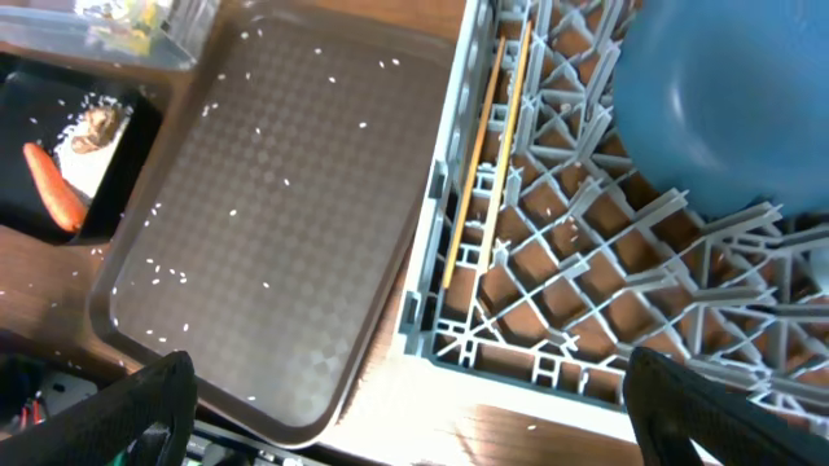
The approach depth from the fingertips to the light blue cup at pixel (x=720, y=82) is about 20.8 centimetres.
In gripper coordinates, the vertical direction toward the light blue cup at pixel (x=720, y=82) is up.
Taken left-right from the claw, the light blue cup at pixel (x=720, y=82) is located 19.5 centimetres to the right.
